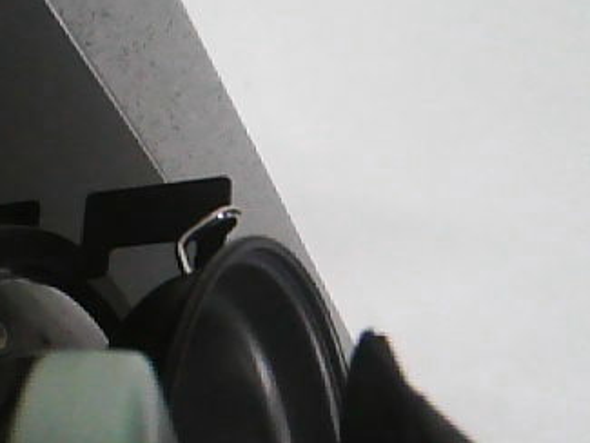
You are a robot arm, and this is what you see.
| nearer item, the surface at [240, 373] vs the surface at [556, 285] | The surface at [240, 373] |
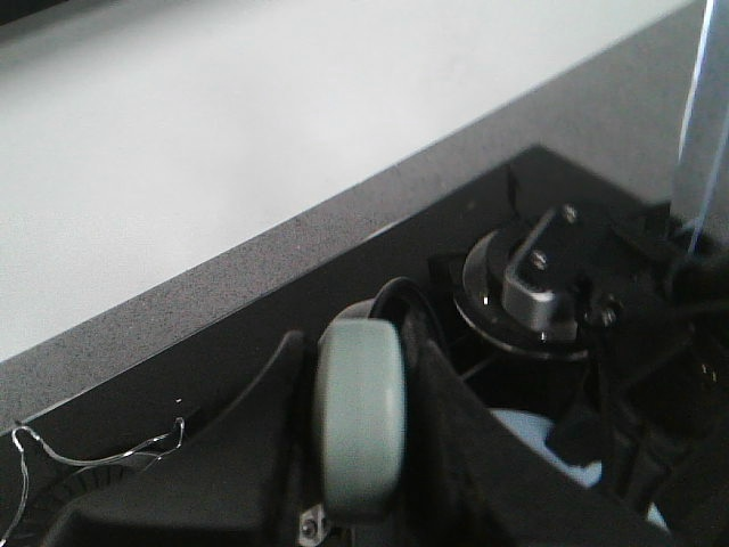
| nearer item, the surface at [269, 222] vs the surface at [278, 402] | The surface at [278, 402] |
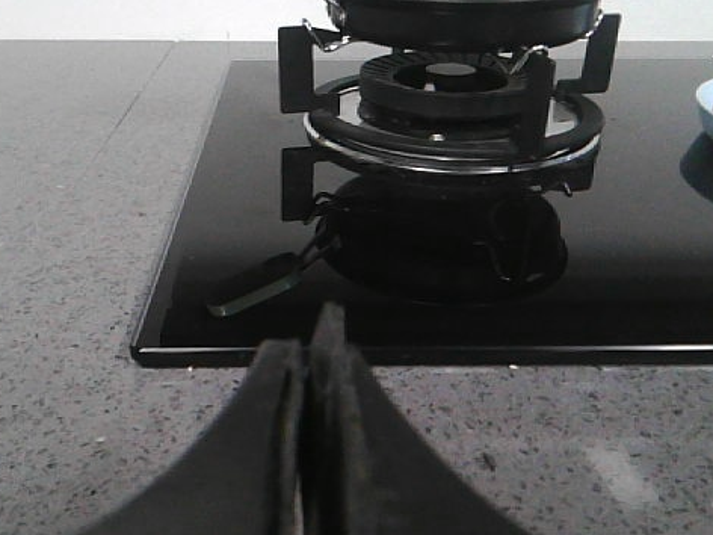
| nearer item, the surface at [642, 488] vs the surface at [120, 225] | The surface at [642, 488] |
